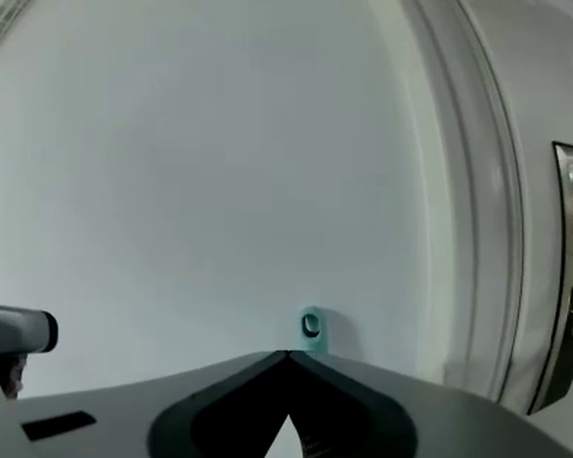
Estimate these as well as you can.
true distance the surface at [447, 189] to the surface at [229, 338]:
23 cm.
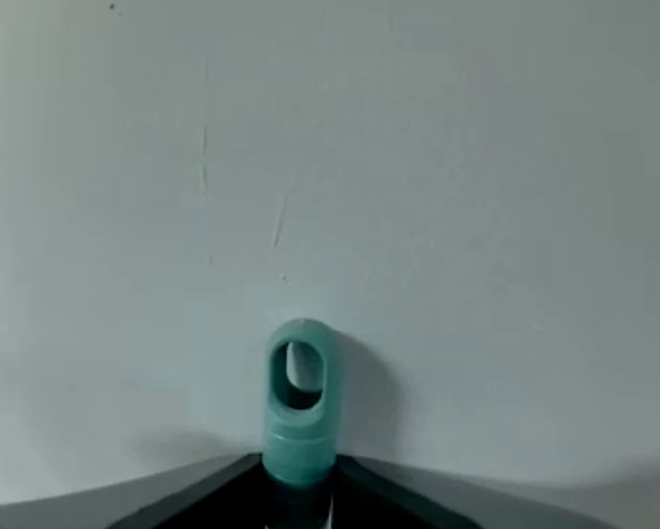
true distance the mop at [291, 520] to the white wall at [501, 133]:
14 cm.
